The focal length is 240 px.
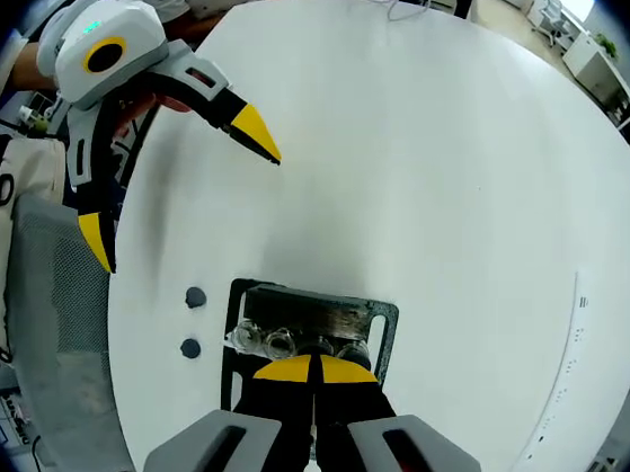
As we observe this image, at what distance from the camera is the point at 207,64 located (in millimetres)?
126

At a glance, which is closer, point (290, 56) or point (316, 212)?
point (316, 212)

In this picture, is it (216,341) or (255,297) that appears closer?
(255,297)

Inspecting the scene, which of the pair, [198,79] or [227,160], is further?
[227,160]

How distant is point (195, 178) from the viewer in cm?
21.8

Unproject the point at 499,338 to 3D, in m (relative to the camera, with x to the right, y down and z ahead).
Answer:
(0.176, 0.096, 0.160)

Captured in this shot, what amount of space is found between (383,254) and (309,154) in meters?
0.110

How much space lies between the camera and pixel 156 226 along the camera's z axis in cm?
21.4

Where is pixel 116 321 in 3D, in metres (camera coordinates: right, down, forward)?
(-0.242, 0.103, 0.202)

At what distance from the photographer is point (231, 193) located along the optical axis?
21.0 cm

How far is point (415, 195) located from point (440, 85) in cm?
15.9

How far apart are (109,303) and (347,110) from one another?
0.357 m

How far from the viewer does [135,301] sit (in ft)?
0.664

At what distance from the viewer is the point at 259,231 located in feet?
0.659

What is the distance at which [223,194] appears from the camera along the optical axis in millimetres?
211

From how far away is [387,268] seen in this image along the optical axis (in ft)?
0.606

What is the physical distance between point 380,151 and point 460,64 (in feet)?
0.700

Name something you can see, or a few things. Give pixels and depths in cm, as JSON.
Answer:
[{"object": "vials", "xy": [280, 344], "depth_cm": 13.4}]
